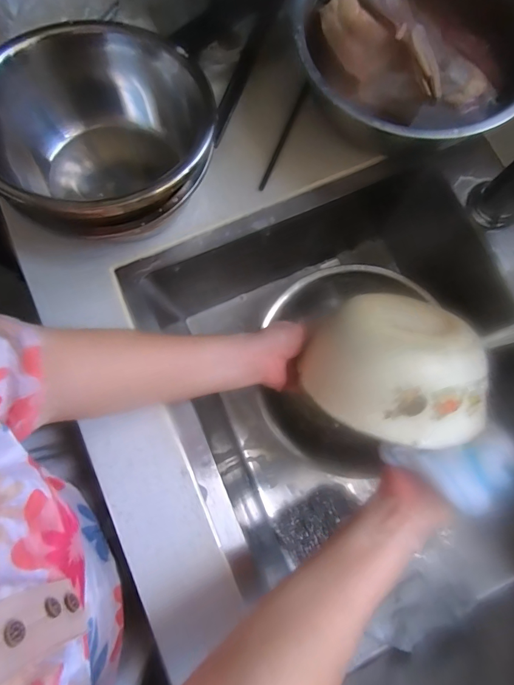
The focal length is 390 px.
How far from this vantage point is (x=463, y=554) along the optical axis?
0.545 meters

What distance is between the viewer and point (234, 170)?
419 millimetres

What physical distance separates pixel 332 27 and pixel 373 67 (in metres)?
0.060

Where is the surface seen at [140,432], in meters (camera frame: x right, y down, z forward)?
(-0.116, 0.089, 0.392)

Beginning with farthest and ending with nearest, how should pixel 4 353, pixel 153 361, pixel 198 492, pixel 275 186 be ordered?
pixel 275 186, pixel 198 492, pixel 153 361, pixel 4 353

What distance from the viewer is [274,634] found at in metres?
0.275

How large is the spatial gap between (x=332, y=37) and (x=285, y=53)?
0.213 ft

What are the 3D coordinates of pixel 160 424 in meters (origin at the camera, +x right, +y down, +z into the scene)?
(-0.097, 0.081, 0.393)

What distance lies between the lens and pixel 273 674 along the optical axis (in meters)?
0.260

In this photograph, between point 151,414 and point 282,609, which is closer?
point 282,609

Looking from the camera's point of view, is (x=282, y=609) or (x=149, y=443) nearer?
(x=282, y=609)

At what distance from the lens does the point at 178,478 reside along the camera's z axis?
38.0 cm

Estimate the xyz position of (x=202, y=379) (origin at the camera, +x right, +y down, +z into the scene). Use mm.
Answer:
(-51, 34, 367)

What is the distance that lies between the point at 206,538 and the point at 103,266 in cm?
29.2

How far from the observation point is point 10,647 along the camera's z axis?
0.200 m

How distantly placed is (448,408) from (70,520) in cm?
32.1

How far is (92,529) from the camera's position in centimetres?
39.4

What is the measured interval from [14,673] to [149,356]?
0.206m

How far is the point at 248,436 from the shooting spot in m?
0.573

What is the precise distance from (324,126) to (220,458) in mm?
453

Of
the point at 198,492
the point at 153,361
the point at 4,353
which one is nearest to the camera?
the point at 4,353

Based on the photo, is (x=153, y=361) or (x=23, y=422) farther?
(x=153, y=361)

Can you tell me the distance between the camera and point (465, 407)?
0.355 m
